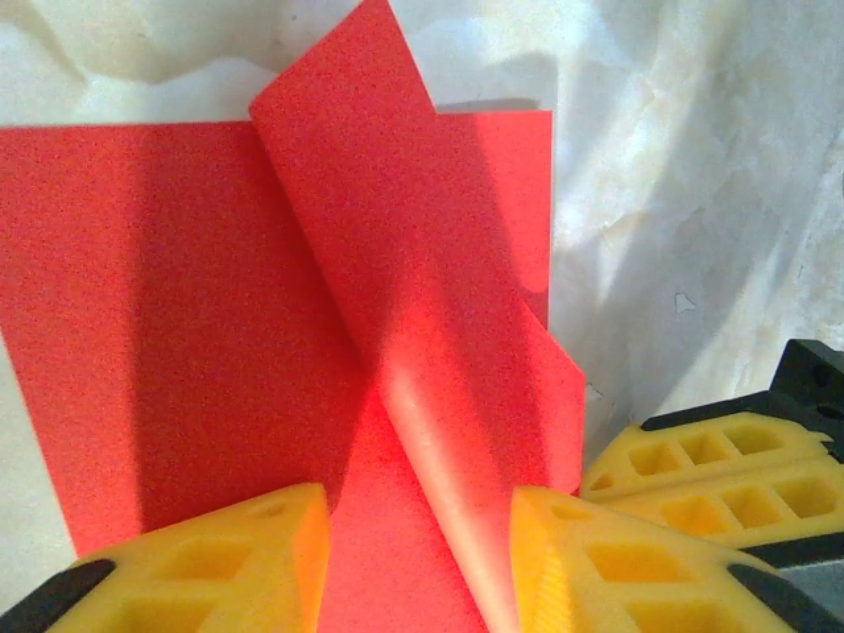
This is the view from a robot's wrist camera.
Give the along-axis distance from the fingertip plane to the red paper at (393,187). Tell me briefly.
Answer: About 10 millimetres.
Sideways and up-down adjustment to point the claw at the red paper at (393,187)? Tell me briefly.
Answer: You'd go 4 millimetres to the left and 56 millimetres up.
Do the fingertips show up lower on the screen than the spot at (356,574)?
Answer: No.
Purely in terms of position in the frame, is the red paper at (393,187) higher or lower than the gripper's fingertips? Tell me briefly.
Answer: In the frame, the red paper at (393,187) appears higher than the gripper's fingertips.
